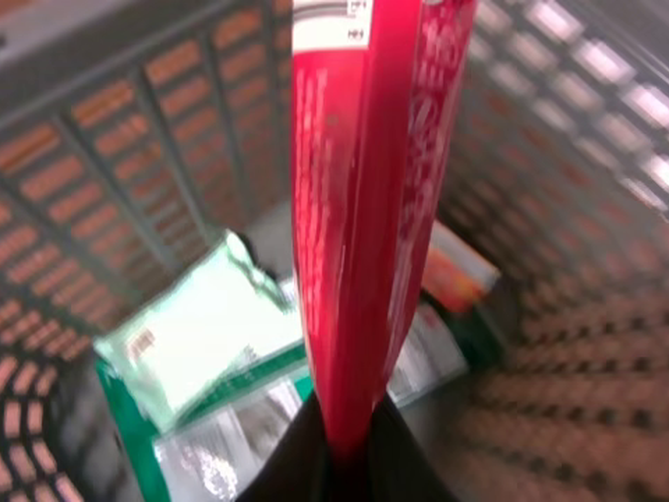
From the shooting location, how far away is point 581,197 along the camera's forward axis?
0.298m

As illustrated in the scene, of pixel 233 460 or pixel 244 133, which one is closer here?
pixel 244 133

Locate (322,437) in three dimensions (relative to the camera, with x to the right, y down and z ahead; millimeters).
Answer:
(-2, 30, 73)

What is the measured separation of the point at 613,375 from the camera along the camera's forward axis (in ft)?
0.818

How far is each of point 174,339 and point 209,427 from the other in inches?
2.72

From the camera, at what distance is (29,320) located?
268 mm

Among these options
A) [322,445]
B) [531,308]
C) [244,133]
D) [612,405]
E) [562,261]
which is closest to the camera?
[322,445]

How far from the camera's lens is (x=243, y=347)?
0.342 metres

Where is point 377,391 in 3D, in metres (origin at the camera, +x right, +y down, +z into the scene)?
(0.007, 0.023, 0.074)

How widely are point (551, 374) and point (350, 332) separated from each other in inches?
11.19

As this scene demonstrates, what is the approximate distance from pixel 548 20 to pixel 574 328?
20.7cm

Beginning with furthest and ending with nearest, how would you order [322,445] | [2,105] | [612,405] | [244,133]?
[244,133]
[612,405]
[2,105]
[322,445]

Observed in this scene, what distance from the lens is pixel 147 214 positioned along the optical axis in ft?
0.898

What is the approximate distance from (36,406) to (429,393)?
28.8 cm

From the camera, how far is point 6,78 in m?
0.159

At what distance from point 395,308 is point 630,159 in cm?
25.5

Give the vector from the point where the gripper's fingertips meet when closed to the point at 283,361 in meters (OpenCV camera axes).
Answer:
(-0.040, 0.052, 0.257)

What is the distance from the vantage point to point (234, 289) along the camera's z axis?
35.2cm

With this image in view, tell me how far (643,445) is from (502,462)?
89 millimetres

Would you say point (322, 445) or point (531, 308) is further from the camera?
point (531, 308)

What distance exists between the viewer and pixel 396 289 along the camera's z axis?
0.237ft

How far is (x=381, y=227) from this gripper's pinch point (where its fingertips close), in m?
0.047

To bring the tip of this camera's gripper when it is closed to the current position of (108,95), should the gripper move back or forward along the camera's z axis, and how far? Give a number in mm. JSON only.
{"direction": "forward", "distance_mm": 99}

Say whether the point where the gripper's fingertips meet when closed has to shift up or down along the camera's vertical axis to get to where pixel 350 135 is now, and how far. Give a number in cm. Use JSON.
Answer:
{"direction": "up", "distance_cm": 5.0}

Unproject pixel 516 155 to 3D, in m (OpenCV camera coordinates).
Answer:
(0.129, -0.068, 0.319)

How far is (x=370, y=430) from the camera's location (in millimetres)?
74

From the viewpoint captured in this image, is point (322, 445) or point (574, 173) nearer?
point (322, 445)
